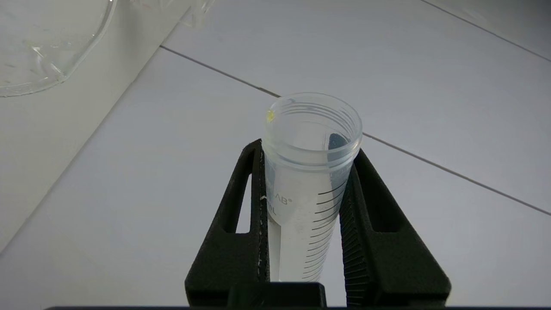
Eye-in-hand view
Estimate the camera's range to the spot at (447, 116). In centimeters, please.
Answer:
50.1 cm.
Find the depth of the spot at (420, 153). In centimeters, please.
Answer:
45.8 cm.
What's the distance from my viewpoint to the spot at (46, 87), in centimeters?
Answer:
23.7 cm.
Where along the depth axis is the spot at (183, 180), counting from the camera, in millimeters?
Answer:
338 mm.
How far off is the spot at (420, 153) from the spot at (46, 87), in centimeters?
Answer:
48.7 cm.
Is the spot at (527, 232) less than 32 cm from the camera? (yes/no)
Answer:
No.
